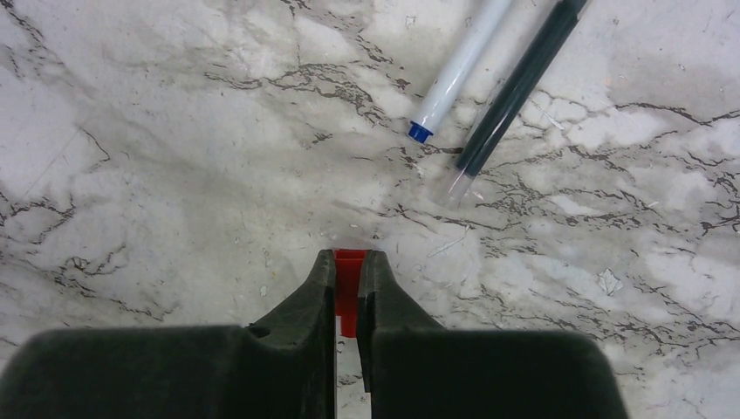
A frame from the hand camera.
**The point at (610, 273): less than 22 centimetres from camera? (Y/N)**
Y

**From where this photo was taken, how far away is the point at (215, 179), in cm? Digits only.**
14.7

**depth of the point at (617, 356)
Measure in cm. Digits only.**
16.2

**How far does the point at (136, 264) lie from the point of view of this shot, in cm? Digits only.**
15.4

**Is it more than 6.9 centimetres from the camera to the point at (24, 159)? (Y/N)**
Y

